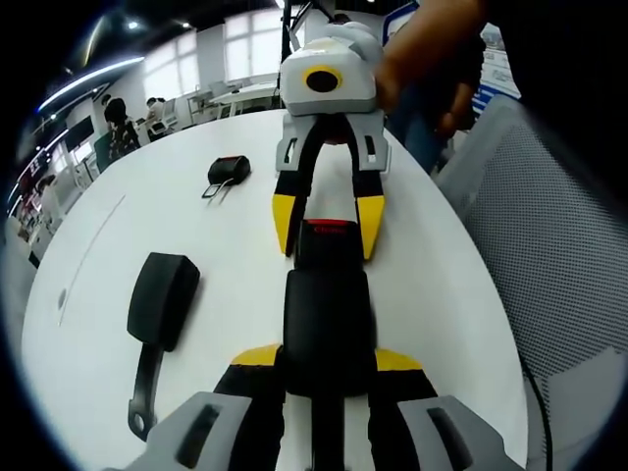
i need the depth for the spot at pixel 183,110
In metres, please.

2.539 metres

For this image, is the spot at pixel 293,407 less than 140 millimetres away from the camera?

yes

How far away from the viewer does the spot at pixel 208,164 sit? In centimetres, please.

29.5 centimetres

